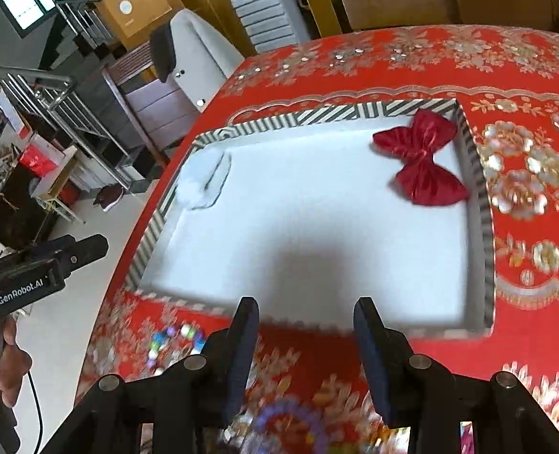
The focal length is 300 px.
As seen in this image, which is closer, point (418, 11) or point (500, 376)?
point (500, 376)

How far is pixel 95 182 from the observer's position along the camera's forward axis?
233.9 cm

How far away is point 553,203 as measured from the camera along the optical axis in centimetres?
17.6

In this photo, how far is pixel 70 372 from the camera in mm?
1372

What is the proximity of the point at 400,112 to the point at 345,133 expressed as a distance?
67 mm

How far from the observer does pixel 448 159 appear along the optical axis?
0.799 ft

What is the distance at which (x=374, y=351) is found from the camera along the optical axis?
0.272 feet

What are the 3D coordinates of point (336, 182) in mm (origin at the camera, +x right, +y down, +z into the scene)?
(55, -43, 283)

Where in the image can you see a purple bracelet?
(287, 442)

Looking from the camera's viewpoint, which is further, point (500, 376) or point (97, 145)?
point (97, 145)

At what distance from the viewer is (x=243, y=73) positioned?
0.553 m

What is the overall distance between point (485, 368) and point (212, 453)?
204 millimetres

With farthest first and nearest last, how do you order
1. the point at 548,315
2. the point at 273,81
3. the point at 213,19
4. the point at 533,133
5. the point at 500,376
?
the point at 213,19 → the point at 273,81 → the point at 533,133 → the point at 548,315 → the point at 500,376

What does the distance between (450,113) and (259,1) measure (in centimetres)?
95.7

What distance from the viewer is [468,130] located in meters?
0.212

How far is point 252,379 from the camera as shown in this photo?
8.31 inches

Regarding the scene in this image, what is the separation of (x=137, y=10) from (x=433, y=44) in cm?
109.0

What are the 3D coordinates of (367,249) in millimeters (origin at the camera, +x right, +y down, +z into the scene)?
(71, 18, 232)
